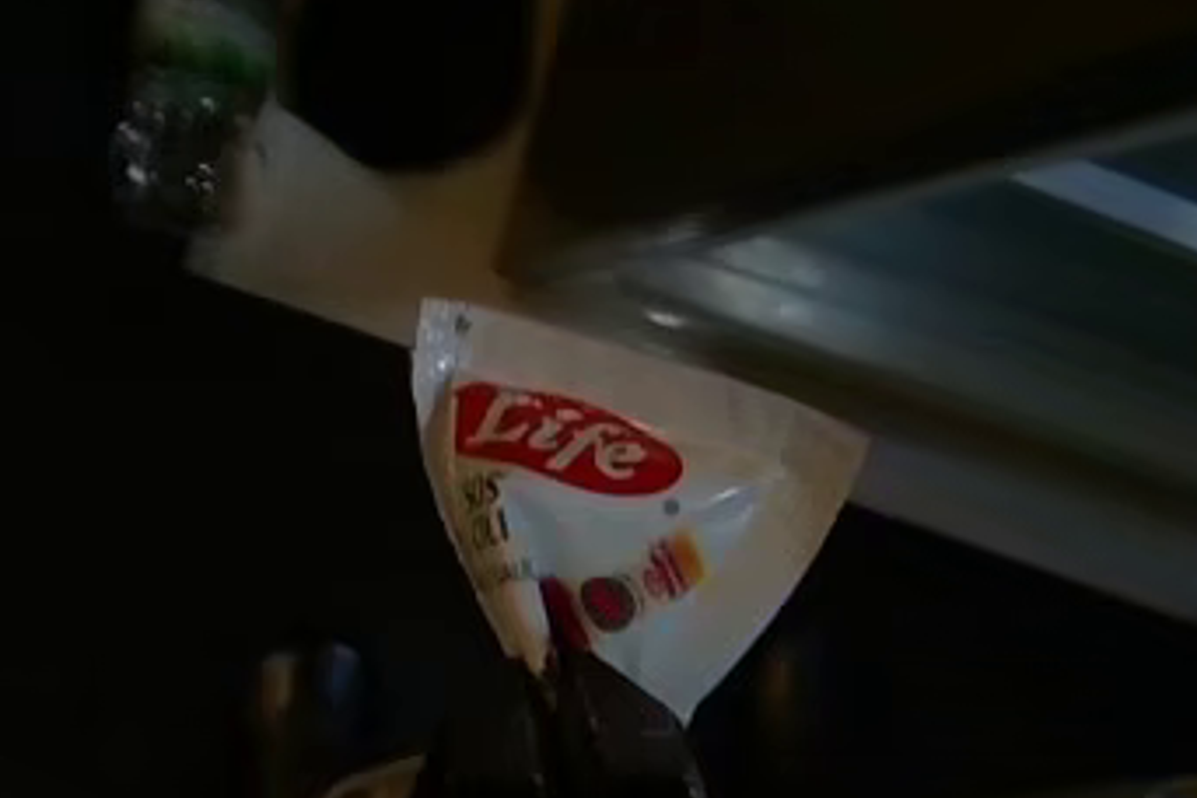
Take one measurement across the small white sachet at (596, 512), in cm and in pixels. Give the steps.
Physical size ~ 3.4 cm
Opposite edges: (423, 453), (800, 582)
Size in the image = sqrt((800 - 423)**2 + (582 - 453)**2) = 398 px
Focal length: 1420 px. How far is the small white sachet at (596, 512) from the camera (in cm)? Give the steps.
Distance = focal length * physical size / size in the image = 1420 * 3.4 / 398 = 12.1 cm
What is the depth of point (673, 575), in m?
0.12
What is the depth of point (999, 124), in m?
0.28
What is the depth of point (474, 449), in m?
0.12
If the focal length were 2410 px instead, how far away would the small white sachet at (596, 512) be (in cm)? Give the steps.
Distance = focal length * physical size / size in the image = 2410 * 3.4 / 398 = 20.6 cm
